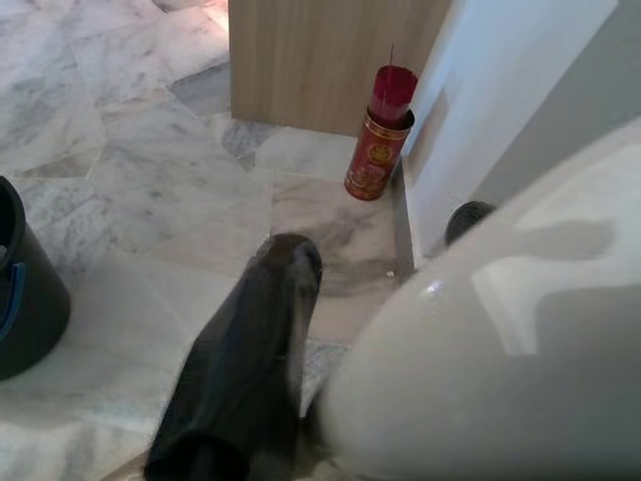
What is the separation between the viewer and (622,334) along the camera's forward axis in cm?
6.3

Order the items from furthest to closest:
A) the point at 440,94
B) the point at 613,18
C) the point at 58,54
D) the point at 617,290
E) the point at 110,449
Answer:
the point at 58,54 → the point at 440,94 → the point at 110,449 → the point at 613,18 → the point at 617,290

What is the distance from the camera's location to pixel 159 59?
1.23 meters

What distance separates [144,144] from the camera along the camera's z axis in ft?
3.40

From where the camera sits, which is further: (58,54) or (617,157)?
(58,54)

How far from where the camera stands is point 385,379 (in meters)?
0.08

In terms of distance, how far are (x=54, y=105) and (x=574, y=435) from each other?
130.1cm

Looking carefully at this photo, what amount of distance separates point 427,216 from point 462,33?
0.39 m

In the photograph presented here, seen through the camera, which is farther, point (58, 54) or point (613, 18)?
point (58, 54)

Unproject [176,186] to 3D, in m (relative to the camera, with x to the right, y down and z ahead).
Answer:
(-0.345, -0.118, 0.979)

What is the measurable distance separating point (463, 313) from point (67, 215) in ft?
3.33

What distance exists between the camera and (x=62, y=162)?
97.1 centimetres

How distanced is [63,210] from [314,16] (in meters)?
0.71

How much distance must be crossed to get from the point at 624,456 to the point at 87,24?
159.8 centimetres

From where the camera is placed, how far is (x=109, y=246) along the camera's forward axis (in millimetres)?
875

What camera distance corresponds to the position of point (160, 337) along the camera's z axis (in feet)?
2.61

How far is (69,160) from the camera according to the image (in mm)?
977

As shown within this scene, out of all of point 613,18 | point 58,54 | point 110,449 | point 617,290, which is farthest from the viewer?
point 58,54

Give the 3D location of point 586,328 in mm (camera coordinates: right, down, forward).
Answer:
(43, 15, 65)

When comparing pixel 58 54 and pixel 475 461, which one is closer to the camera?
pixel 475 461

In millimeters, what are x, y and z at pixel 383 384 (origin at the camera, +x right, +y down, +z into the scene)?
(13, 29, 79)

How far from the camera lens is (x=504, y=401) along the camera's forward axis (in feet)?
0.23

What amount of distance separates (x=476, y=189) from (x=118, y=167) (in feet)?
2.69
